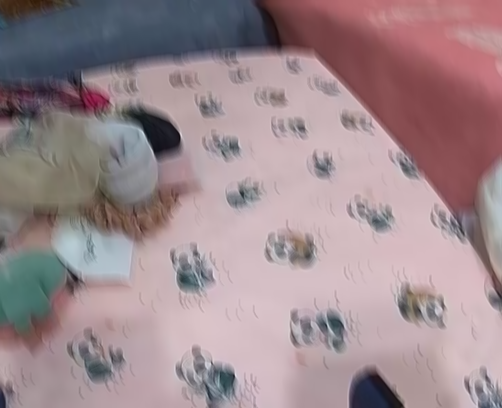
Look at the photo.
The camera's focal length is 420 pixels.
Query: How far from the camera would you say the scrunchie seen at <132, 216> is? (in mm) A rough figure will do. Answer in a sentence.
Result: The distance between the lens and the scrunchie seen at <132, 216> is 298 mm.
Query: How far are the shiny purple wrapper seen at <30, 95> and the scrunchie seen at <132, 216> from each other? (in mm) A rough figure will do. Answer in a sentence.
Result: The Euclidean distance from the shiny purple wrapper seen at <30, 95> to the scrunchie seen at <132, 216> measures 179 mm.
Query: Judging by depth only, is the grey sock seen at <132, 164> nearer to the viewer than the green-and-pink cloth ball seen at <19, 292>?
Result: Nope.
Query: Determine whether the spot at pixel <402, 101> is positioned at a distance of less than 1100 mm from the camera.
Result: Yep.
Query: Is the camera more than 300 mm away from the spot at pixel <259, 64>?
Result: Yep.
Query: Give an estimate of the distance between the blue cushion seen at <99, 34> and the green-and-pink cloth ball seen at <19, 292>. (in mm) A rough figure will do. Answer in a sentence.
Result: The straight-line distance between the blue cushion seen at <99, 34> and the green-and-pink cloth ball seen at <19, 292> is 645 mm.
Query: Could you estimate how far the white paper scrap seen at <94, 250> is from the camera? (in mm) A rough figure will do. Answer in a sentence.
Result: The white paper scrap seen at <94, 250> lies at roughly 284 mm from the camera.
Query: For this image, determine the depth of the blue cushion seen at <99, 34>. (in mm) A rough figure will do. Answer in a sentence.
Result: The camera is separated from the blue cushion seen at <99, 34> by 729 mm.
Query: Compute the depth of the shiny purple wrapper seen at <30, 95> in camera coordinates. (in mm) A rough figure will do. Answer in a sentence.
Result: Relative to the camera, the shiny purple wrapper seen at <30, 95> sits at a depth of 358 mm.
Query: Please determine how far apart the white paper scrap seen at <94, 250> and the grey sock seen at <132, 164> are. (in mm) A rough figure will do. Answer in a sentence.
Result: The 3D distance between the white paper scrap seen at <94, 250> and the grey sock seen at <132, 164> comes to 67 mm.
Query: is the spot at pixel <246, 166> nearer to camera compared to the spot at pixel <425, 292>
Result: Nope.
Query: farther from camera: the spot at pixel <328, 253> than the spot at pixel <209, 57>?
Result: Nope.
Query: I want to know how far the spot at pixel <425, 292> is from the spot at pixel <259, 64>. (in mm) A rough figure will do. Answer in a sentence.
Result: Taking depth into account, the spot at pixel <425, 292> and the spot at pixel <259, 64> are 389 mm apart.
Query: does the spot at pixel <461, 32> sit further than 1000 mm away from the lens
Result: Nope.
